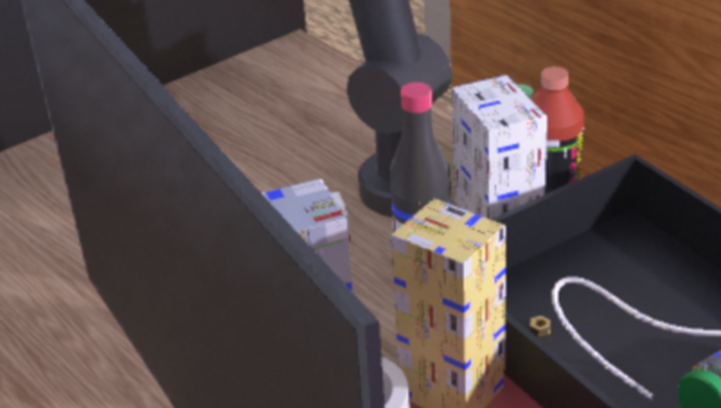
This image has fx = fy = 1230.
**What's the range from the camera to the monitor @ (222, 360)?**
2.8 ft.

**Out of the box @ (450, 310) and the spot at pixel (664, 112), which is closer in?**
The box @ (450, 310).

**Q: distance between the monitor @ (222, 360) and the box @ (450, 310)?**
1.0 ft.

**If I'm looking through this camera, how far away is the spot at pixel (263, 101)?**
5.5 ft.

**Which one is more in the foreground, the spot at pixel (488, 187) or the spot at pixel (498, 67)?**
The spot at pixel (488, 187).

